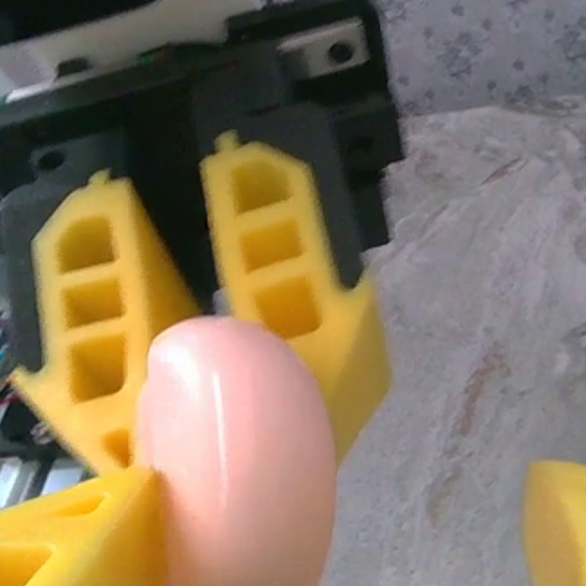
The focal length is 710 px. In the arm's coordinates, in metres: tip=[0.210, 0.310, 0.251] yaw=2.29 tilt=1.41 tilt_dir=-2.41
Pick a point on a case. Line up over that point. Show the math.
Case: at (233, 476)
Where the gripper would land: (347, 500)
Offset right in the image ≈ -0.012 m
Offset up in the image ≈ -0.005 m (measured parallel to the ground, though from here the point appears above the landing spot)
Image right, in the arm's axes = (cos(yaw), sin(yaw)) = (cos(2.29), sin(2.29)) = (-0.659, 0.752)
Image up, in the arm's axes = (-sin(yaw), cos(yaw)) = (-0.752, -0.659)
Move = offset right × image right + offset up × image up = -0.012 × (-0.659, 0.752) + (-0.005) × (-0.752, -0.659) = (0.012, -0.006) m
New position = tip + move = (0.210, 0.310) + (0.012, -0.006) = (0.222, 0.304) m
Distance to move = √(0.012² + (-0.006)²) = 0.013 m
Lined up before the move (within 0.02 m)? 0.013 < 0.02, so yes
